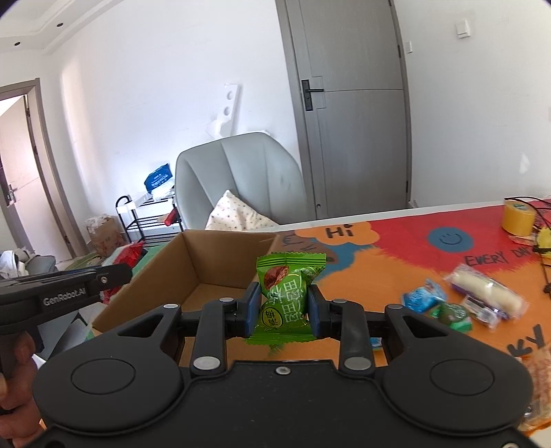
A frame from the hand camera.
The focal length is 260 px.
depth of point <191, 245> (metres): 0.37
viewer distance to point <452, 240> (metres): 0.41
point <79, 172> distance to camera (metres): 2.03
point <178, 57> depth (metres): 1.55
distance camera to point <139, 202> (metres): 1.91
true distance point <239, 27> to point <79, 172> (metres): 2.11
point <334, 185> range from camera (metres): 1.99
